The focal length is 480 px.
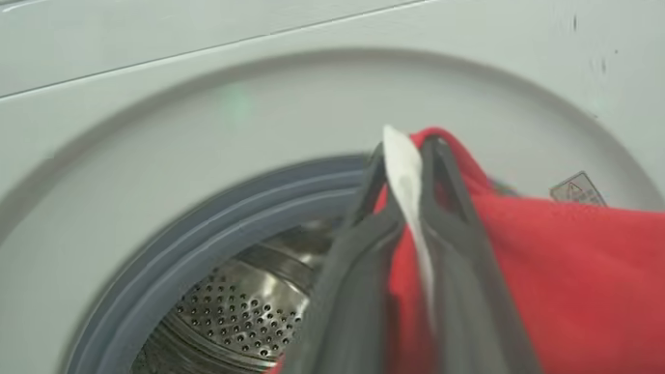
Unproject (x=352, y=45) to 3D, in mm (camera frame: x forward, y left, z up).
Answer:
(223, -9, 67)

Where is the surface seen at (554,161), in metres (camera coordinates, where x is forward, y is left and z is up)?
(0.262, -0.128, 0.013)

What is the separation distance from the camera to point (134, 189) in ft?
0.840

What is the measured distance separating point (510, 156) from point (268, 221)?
0.136m

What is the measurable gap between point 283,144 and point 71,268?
12.0 cm

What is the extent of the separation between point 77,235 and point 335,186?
12.7cm

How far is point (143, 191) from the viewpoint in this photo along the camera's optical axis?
0.842 feet

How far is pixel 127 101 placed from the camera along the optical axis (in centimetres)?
22.9

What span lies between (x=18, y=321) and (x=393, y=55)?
0.230 metres

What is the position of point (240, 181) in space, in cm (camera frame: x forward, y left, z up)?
(25.8, 4.6, 0.4)

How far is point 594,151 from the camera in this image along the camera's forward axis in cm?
26.1

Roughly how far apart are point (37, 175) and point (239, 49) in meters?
0.107

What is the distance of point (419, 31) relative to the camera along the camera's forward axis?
8.75 inches

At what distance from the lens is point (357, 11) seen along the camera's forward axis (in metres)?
0.219

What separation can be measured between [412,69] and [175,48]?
0.366 feet

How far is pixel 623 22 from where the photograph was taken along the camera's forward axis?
0.223m

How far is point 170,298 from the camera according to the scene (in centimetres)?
27.0

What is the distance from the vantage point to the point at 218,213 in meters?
0.261
